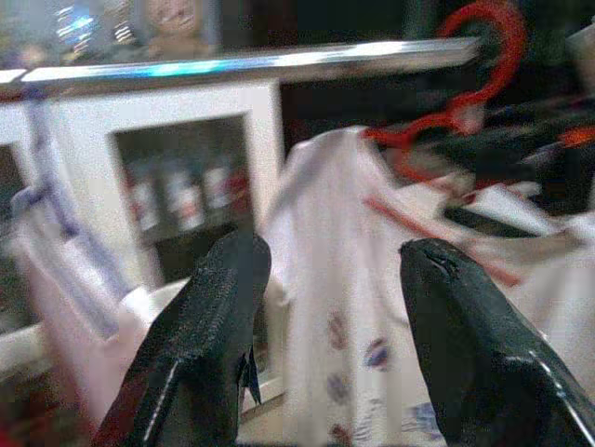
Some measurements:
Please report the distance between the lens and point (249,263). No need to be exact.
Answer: 3in
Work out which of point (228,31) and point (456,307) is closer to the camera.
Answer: point (456,307)
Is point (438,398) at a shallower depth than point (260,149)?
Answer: yes
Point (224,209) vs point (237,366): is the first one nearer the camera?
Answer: no
